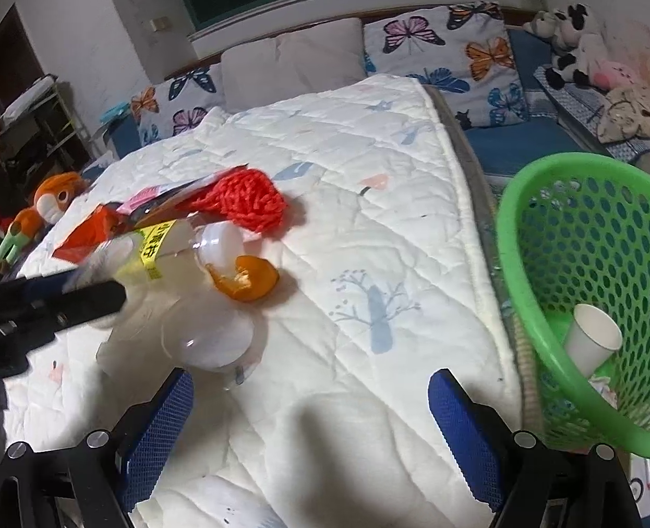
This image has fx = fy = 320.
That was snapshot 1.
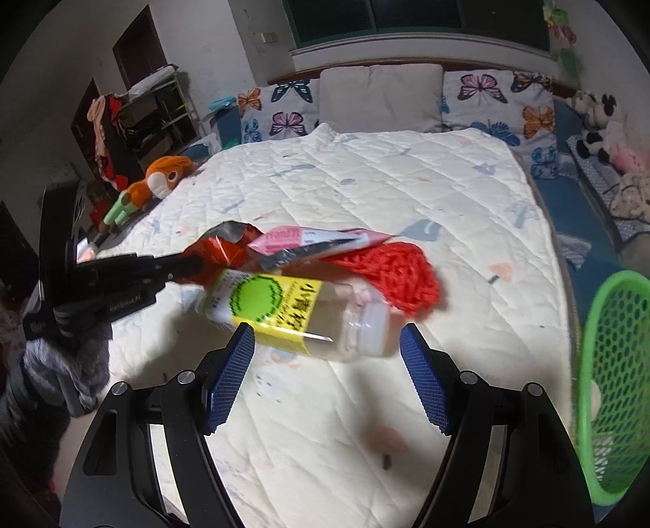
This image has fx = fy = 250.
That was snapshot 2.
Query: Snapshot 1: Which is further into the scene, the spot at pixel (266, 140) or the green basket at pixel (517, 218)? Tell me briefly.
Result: That's the spot at pixel (266, 140).
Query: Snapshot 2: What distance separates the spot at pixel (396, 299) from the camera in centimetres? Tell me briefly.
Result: The camera is 17.3 centimetres from the spot at pixel (396, 299).
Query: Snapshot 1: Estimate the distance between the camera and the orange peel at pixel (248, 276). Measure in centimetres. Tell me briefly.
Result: I'd estimate 18.5 centimetres.
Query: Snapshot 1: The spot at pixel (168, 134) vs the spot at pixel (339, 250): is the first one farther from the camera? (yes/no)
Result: yes
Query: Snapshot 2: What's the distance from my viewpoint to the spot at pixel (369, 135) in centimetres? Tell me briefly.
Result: The camera is 47.9 centimetres from the spot at pixel (369, 135).
